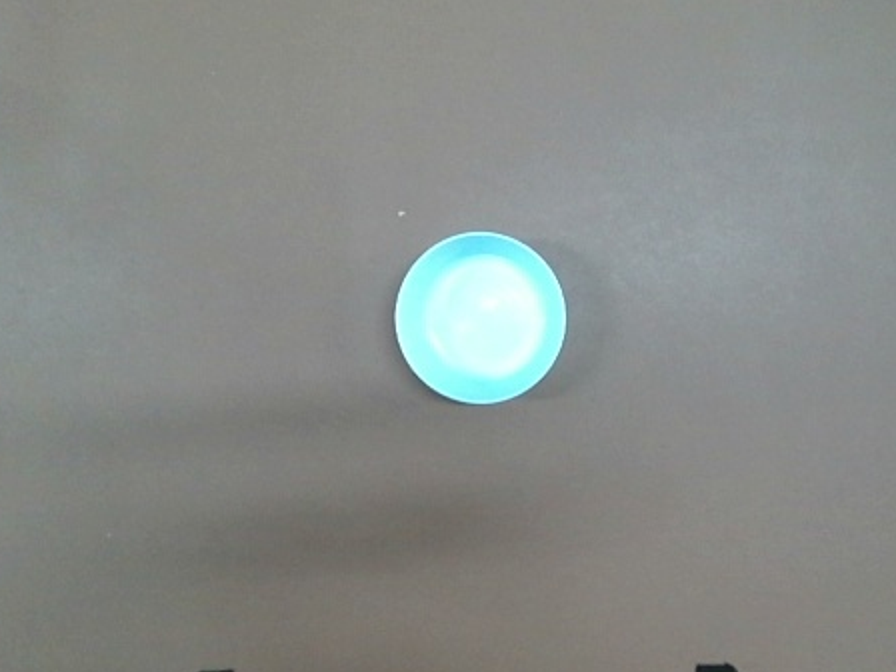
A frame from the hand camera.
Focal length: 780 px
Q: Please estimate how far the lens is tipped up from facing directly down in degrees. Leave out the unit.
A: 8
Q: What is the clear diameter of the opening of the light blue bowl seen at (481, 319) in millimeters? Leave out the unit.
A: 112
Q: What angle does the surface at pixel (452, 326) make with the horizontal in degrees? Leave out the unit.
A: 2
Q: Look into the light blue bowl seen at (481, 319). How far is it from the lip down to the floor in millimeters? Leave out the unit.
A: 27
